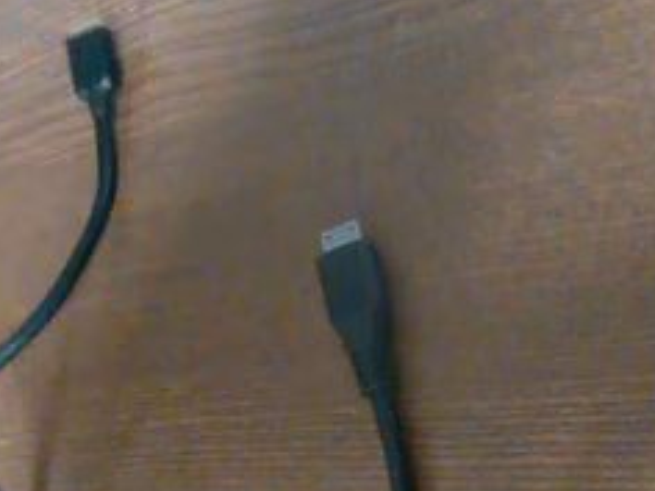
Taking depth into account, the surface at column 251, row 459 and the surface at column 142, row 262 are 3.1 inches apart.
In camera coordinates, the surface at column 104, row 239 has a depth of 11.9 inches.
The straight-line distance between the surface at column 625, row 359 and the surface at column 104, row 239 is 7.1 inches.
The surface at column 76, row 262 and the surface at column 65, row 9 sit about 3.9 inches from each other.
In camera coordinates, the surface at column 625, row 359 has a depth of 7.3 inches.
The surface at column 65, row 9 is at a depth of 13.7 inches.
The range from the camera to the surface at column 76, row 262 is 12.1 inches.
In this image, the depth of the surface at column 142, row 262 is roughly 11.4 inches.
